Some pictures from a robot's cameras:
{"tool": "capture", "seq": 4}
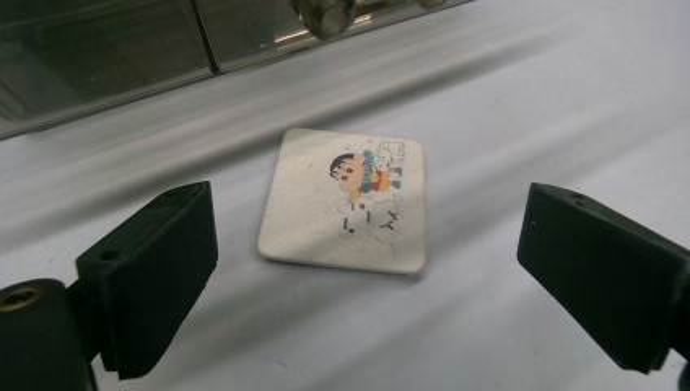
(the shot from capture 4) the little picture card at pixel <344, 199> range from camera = 13.4 cm
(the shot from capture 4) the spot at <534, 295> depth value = 12.0 cm
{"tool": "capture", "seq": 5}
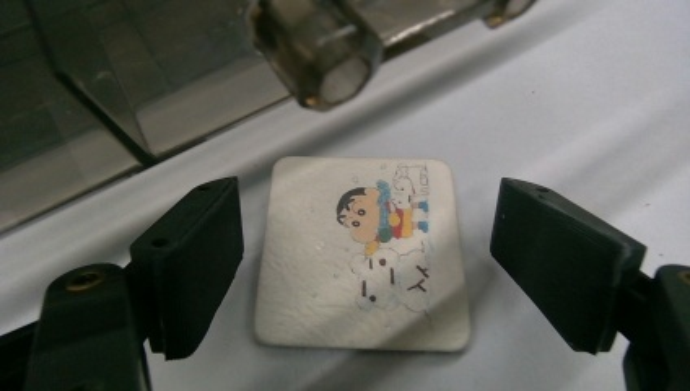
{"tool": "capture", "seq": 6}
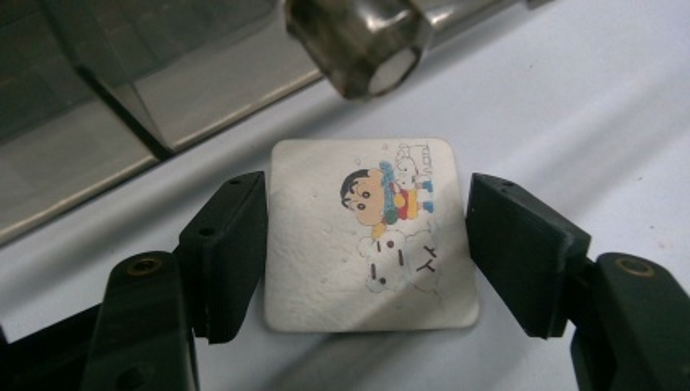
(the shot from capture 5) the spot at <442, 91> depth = 13.3 cm
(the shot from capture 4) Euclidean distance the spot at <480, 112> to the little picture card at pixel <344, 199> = 8.0 cm
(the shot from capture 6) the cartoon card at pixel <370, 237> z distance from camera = 10.1 cm
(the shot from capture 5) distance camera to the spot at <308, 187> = 11.4 cm
